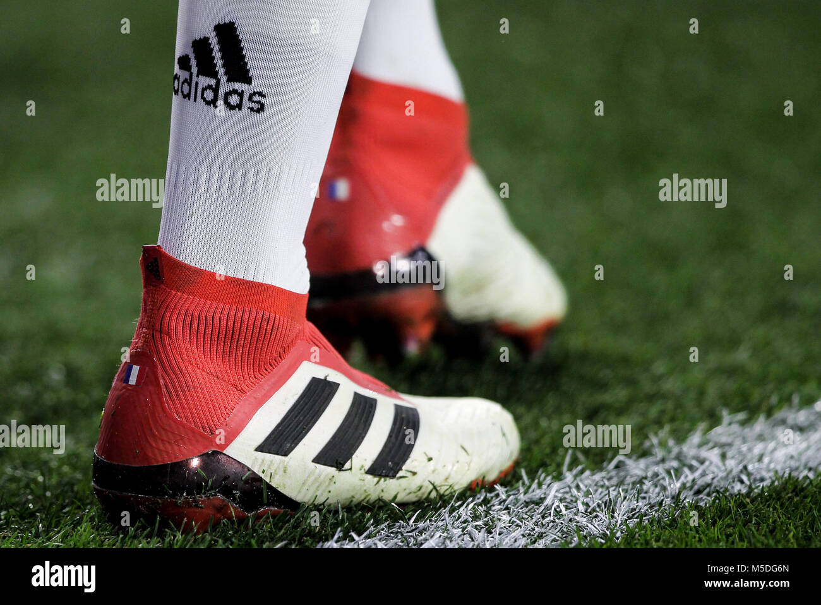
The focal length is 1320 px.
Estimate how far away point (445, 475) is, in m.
0.97
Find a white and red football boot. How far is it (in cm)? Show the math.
Location: (270, 413)
Opposite edges: (112, 383), (513, 459)
Span in pixels = sqrt((513 - 112)^2 + (459 - 383)^2) = 408 px
Physical span: about 28.0 cm
Depth = focal length * physical span / span in pixels = 1320 * 28.0 / 408 = 90.6 cm
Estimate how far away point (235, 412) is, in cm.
89.6
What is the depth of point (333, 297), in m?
1.14
